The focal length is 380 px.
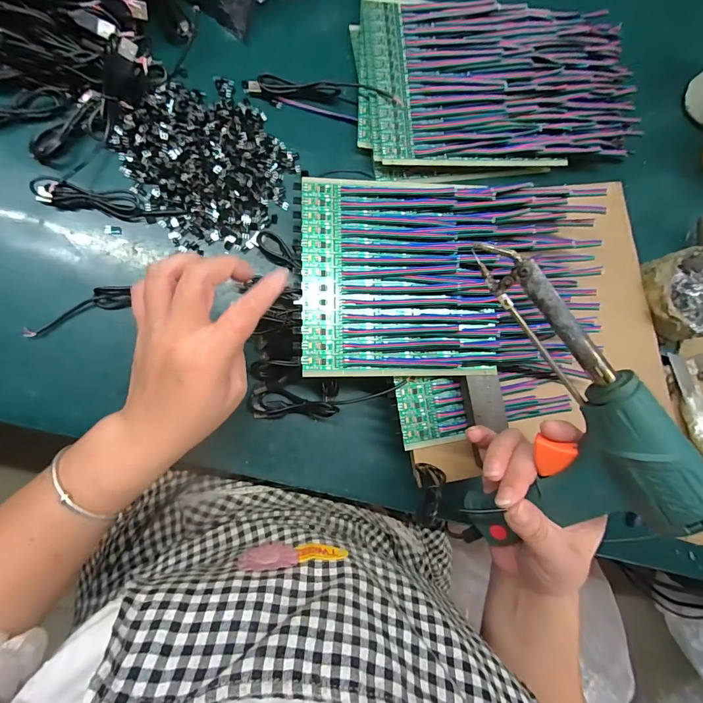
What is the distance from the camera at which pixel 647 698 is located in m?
1.315

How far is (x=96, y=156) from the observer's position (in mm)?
347

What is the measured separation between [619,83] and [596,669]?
730 mm

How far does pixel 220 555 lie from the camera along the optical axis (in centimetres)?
28.4

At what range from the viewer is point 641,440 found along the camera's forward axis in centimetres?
20.4

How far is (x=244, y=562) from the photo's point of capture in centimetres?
25.2

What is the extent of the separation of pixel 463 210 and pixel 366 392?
0.592 feet

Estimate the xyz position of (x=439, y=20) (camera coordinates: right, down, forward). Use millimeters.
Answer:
(88, -334, 388)

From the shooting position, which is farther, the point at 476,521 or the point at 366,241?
the point at 366,241

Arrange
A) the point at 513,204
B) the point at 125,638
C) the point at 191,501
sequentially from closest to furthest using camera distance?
the point at 125,638
the point at 513,204
the point at 191,501

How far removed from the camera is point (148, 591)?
0.216 metres

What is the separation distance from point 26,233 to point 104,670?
1.125 feet

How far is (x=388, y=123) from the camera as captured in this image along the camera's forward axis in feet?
1.212

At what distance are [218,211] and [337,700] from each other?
359 mm

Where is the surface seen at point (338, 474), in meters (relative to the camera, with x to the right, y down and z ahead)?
(-0.012, 0.113, 0.353)

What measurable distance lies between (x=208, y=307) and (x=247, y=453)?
0.150 meters

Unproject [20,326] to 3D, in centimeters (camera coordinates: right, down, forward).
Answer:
(-27.8, -2.1, 32.3)

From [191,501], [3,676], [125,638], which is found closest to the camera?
[125,638]

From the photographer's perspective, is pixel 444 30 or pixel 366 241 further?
pixel 444 30

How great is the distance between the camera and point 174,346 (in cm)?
24.2

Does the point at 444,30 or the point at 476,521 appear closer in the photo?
the point at 476,521

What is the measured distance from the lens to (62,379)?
32.9 cm

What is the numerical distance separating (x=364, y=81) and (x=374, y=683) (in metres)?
0.472
